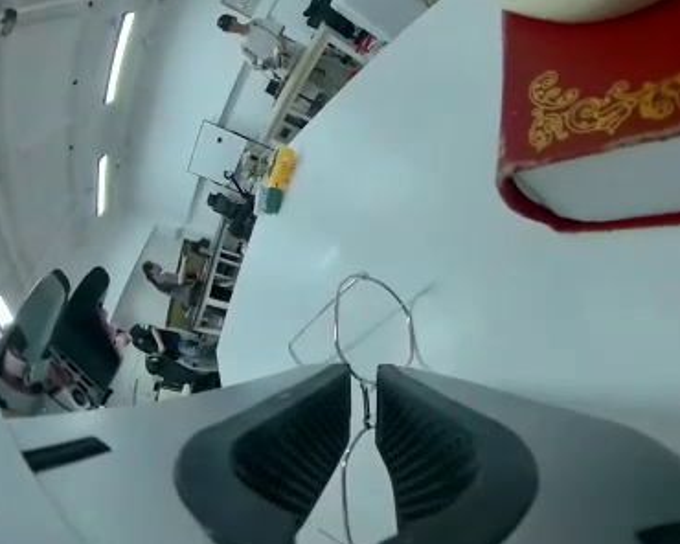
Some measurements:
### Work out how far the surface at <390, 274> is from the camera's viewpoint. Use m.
0.193 metres.

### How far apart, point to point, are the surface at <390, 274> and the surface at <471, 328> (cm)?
I get 7.8 centimetres.

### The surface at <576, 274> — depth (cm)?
The depth is 8.5 centimetres.

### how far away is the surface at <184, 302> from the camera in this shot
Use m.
The surface at <184, 302> sits about 4.112 metres away.

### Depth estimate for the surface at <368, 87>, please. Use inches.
The surface at <368, 87> sits about 12.6 inches away.

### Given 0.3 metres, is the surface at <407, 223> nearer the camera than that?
Yes

